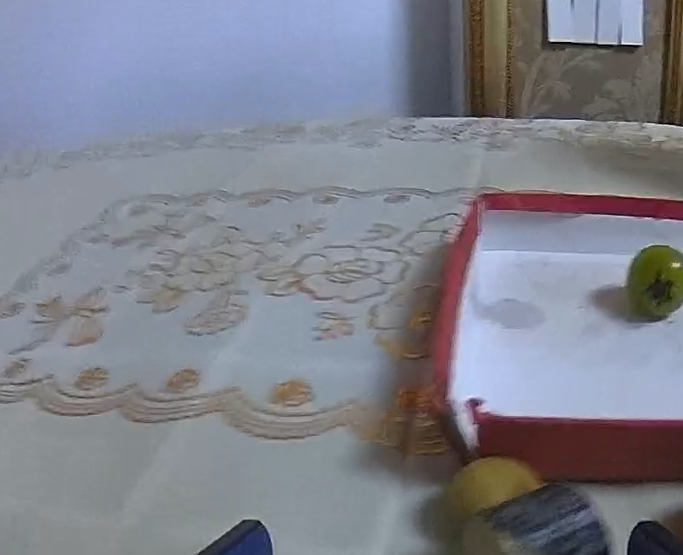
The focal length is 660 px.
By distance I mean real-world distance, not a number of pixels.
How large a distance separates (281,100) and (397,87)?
0.641 feet

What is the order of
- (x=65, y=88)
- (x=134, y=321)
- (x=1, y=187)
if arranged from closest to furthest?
(x=134, y=321) → (x=1, y=187) → (x=65, y=88)

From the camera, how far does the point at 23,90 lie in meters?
1.022

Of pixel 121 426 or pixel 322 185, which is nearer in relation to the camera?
pixel 121 426

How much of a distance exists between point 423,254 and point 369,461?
6.85 inches

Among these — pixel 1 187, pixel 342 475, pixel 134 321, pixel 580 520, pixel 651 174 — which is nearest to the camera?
pixel 580 520

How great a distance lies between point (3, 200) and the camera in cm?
61.7

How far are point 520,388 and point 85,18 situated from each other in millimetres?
1022

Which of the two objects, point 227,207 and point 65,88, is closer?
point 227,207

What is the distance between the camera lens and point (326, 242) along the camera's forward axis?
1.331ft

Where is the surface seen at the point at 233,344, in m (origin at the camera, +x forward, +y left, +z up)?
(0.307, 0.052, -0.031)

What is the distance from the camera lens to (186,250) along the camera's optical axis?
42.0 centimetres

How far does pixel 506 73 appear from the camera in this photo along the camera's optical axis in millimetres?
980

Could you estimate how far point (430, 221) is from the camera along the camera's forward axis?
0.418 metres

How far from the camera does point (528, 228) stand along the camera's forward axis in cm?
35.2

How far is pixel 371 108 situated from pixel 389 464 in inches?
36.85

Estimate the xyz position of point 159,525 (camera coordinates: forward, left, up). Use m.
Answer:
(0.204, 0.064, -0.081)

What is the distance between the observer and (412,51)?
105.2 cm

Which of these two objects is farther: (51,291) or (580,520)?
(51,291)

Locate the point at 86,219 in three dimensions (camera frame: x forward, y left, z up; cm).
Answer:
(50.9, 21.1, 5.2)

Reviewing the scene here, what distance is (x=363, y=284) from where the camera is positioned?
349mm

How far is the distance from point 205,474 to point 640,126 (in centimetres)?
59.1

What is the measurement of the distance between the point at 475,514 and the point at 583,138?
50.2 cm
